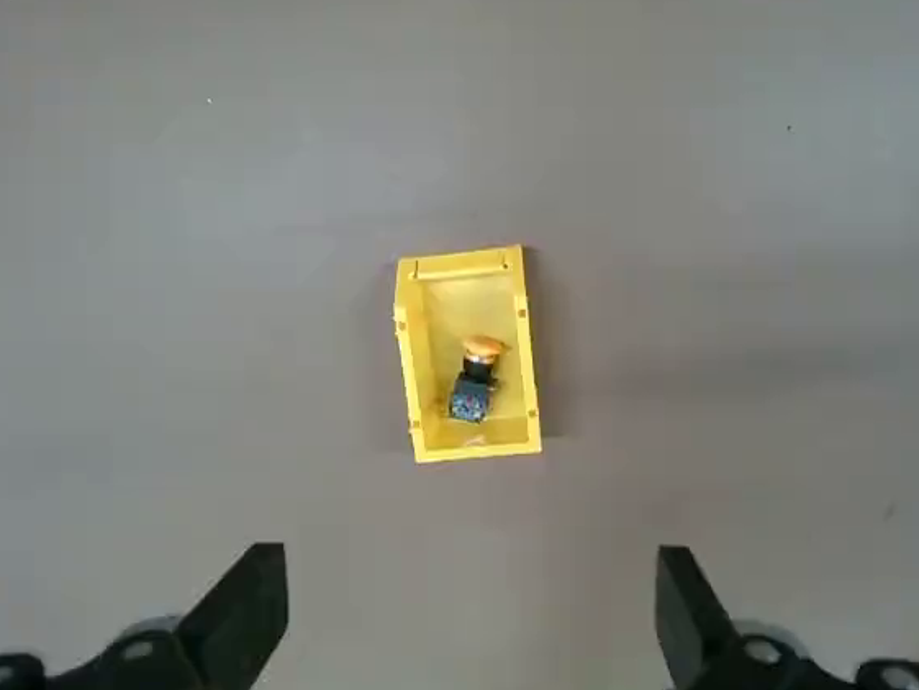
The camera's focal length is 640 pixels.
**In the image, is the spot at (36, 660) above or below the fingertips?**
below

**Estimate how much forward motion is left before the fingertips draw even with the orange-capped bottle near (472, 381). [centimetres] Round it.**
44 cm

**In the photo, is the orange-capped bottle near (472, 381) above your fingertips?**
yes

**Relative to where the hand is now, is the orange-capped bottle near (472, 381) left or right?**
left

